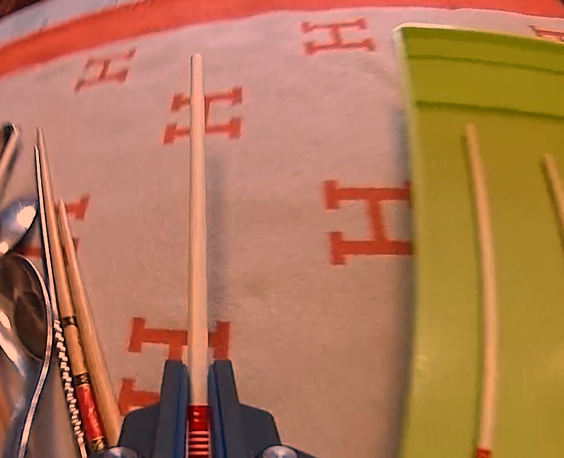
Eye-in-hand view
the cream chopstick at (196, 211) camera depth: 148 millimeters.
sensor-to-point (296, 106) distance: 237 millimeters.
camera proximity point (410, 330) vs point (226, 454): Point (226, 454).
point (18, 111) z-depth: 294 millimeters.
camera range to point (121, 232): 208 millimeters.
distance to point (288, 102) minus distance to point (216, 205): 32 millimeters.
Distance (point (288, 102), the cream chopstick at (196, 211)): 118 millimeters.
